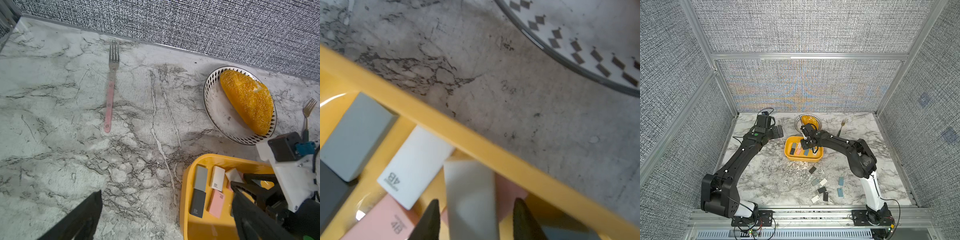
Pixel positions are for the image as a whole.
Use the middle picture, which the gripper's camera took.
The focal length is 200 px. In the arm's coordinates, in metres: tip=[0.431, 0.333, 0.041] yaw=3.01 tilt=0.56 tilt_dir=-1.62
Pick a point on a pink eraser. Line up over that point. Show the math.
Pink eraser: at (507, 193)
Spot straight below the gripper: (478, 212)
Error right in the image ≈ 0.015 m
Error up in the image ≈ 0.005 m
Image right, in the arm's axes = (cos(yaw), sin(yaw)) = (cos(3.01), sin(3.01)) = (-0.991, 0.131)
Image up, in the arm's axes = (-sin(yaw), cos(yaw)) = (-0.131, -0.991)
Move = error right * image right + error up * image up = 0.015 * (-0.991, 0.131) + 0.005 * (-0.131, -0.991) = (-0.016, -0.003) m
Goal = tip + move = (0.431, 0.333) + (-0.016, -0.003) = (0.415, 0.330) m
Distance to move = sqrt((-0.016)^2 + (-0.003)^2) = 0.016 m
Already lined up (within 0.02 m)? 0.016 < 0.02, so yes
